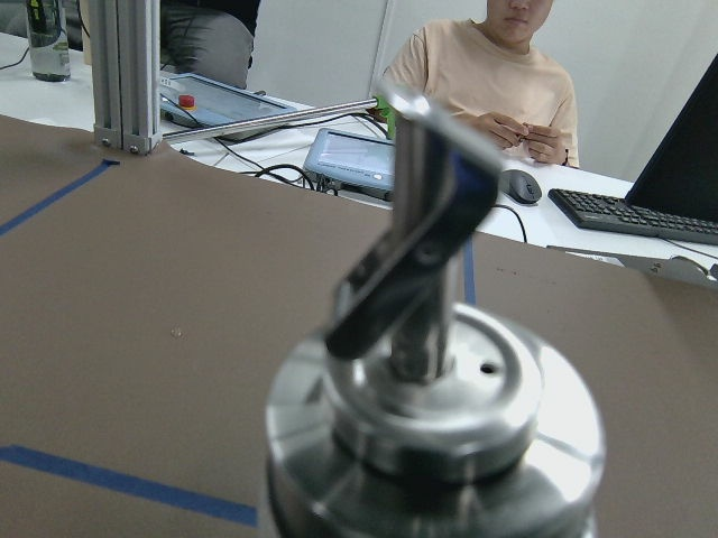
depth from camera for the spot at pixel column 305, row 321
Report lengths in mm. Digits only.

406

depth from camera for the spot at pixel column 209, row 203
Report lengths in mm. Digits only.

532

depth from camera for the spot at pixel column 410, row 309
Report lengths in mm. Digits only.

129

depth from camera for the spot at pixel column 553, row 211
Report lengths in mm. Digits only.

978

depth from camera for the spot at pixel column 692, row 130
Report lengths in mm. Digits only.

612

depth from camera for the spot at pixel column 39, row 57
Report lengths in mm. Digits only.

1022

